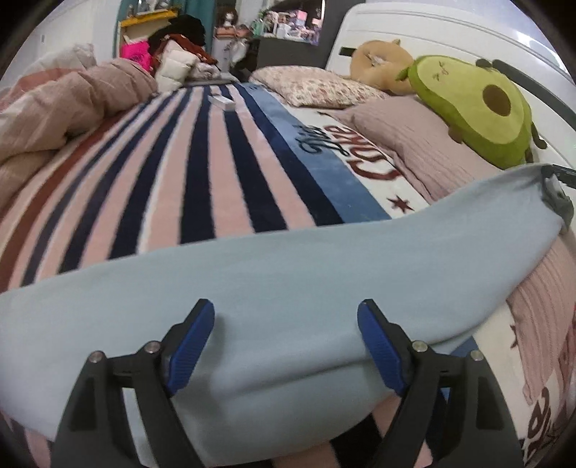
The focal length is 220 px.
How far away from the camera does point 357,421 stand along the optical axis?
0.09 m

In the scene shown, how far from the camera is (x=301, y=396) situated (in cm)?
10.2

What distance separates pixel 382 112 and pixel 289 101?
275mm

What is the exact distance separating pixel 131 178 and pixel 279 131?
27.4 cm

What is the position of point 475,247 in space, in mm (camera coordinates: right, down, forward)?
(200, 5, 169)

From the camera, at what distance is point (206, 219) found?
0.20 m

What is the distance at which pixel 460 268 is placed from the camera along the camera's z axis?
0.16 metres

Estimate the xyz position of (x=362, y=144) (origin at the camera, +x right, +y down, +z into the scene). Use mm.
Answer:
(150, -193, 386)

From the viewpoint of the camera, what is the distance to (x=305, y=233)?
0.19m

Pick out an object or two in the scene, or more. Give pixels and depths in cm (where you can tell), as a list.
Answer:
- pink pillow (414, 144): 31.3 cm
- pale blue pants (273, 288): 15.2 cm
- bunched pink duvet (54, 108)
- striped blanket (187, 162): 27.5 cm

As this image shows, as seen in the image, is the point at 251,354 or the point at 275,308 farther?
the point at 275,308

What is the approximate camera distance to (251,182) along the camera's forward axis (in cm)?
25.3

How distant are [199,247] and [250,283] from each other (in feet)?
0.18

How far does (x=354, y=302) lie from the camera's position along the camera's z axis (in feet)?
0.47

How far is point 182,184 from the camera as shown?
237 mm

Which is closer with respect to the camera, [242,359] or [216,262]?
[242,359]

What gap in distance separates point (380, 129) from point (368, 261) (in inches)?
13.32

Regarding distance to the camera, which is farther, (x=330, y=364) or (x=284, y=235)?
(x=284, y=235)
